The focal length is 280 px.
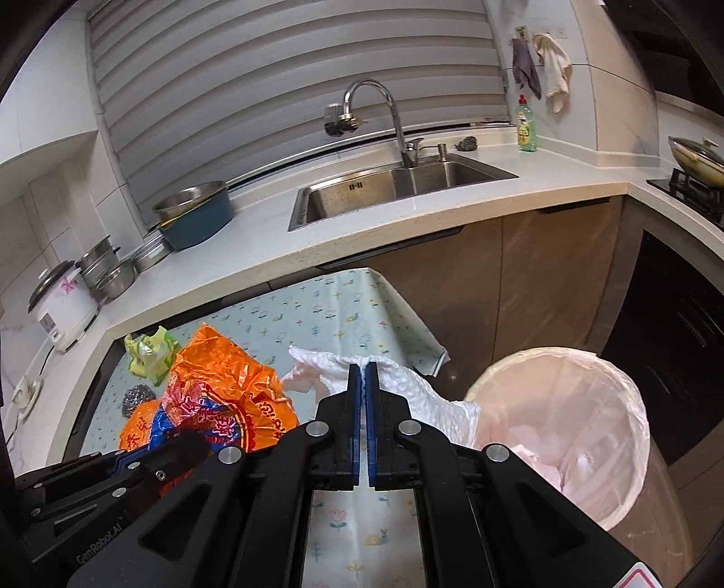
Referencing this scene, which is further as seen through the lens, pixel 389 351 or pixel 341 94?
pixel 341 94

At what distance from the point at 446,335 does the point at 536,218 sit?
14.77 inches

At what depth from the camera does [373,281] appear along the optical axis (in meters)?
0.483

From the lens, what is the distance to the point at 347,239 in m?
0.494

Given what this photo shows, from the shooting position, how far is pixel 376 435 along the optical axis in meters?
0.079

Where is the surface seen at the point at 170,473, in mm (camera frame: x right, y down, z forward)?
(-88, 77, 87)

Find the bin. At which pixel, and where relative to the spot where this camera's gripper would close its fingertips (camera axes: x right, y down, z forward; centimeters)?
(588, 362), offset (28.3, 3.7, 13.5)

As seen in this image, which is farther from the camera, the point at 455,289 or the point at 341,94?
the point at 341,94

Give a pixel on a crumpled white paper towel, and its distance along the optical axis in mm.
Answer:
[407,385], 132 mm

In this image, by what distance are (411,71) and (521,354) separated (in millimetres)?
1041

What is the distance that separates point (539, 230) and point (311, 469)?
2.253 ft

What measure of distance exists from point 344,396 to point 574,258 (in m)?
0.818

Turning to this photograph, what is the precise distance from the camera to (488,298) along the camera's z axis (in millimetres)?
654

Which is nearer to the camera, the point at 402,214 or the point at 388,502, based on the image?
the point at 388,502

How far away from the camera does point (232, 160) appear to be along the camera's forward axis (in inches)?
34.46

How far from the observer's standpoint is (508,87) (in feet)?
2.609

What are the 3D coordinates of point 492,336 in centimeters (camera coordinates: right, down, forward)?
(36.9, 9.3, 74.6)

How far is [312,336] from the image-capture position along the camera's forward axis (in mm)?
400

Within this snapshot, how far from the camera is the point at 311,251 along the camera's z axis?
0.496 meters
